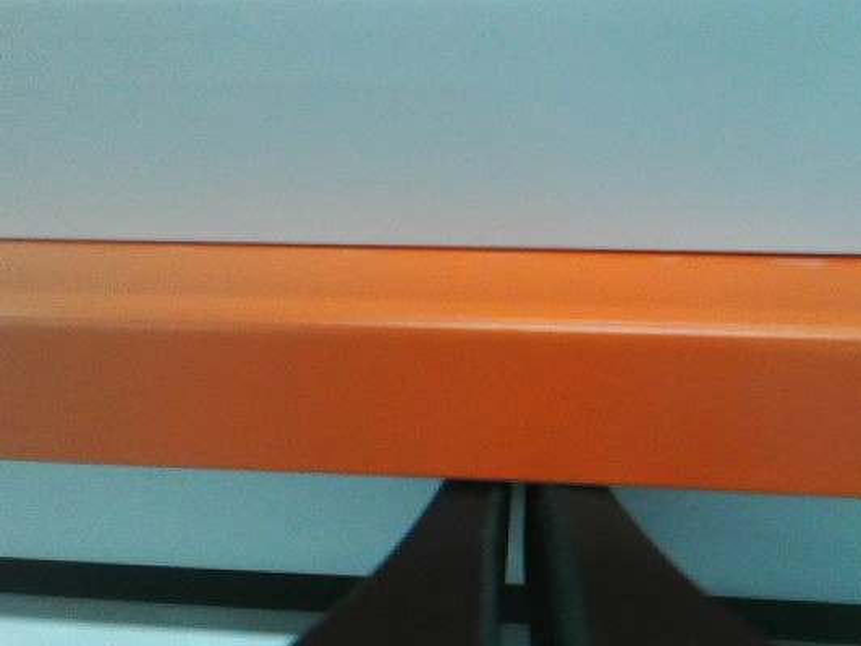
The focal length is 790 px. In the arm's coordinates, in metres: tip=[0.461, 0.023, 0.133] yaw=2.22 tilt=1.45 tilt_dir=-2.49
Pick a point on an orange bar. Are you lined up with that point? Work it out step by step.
Orange bar: pixel (729, 373)
Going straight down, the gripper lands at: (525, 485)
Gap right in the picture ≈ 0.022 m
Gap up in the picture ≈ -0.021 m, ignoring height (the point only appears above the landing spot because of the viewpoint)
Picture right, in the arm's axes = (cos(yaw), sin(yaw)) = (cos(2.22), sin(2.22)) = (-0.605, 0.797)
Picture up, in the arm's axes = (-sin(yaw), cos(yaw)) = (-0.797, -0.605)
Move = gap right × picture right + gap up × picture up = 0.022 × (-0.605, 0.797) + (-0.021) × (-0.797, -0.605) = (0.003, 0.030) m
Target = tip + move = (0.461, 0.023) + (0.003, 0.030) = (0.464, 0.053) m
Length of the move = √(0.003² + 0.030²) = 0.030 m
Lined up (within 0.02 m)? 0.030 ≥ 0.02, so no
